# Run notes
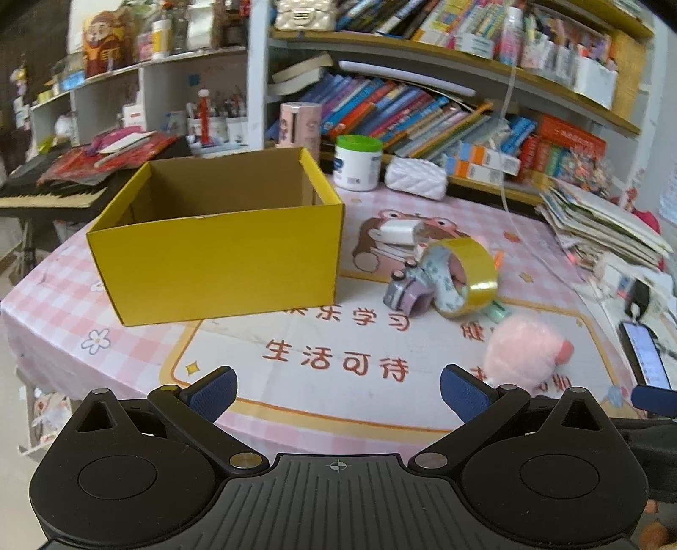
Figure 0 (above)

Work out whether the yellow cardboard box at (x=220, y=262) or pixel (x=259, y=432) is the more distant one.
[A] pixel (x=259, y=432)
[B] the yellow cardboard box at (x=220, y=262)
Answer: [B]
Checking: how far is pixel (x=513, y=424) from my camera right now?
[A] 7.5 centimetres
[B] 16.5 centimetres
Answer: [A]
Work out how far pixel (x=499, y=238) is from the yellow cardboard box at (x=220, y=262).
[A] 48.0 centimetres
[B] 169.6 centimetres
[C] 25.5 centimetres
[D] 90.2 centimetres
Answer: [A]
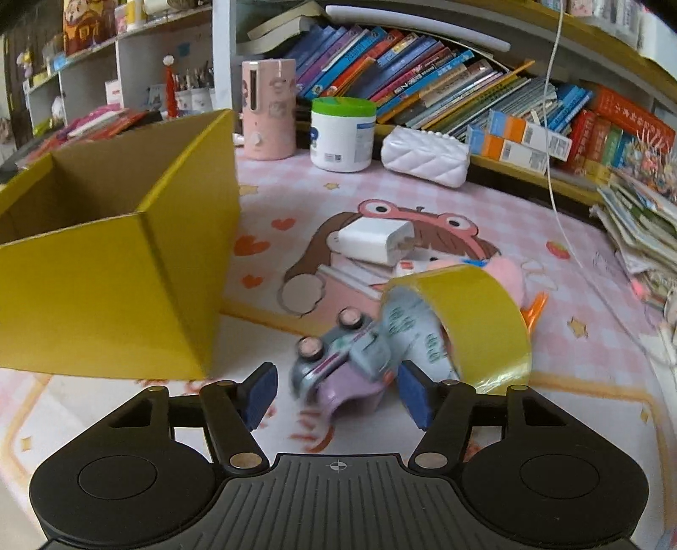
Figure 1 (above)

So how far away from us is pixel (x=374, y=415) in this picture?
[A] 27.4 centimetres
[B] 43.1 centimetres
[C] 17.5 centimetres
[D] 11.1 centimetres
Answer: [C]
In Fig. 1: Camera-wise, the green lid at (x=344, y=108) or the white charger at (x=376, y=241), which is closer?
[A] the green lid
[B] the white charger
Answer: [B]
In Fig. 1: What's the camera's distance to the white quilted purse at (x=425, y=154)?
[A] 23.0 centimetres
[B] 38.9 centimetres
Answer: [B]
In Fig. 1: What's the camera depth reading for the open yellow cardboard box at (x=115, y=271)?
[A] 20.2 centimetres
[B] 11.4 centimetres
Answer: [B]
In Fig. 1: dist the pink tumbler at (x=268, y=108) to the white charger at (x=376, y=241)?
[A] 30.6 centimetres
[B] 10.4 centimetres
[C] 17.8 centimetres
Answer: [A]
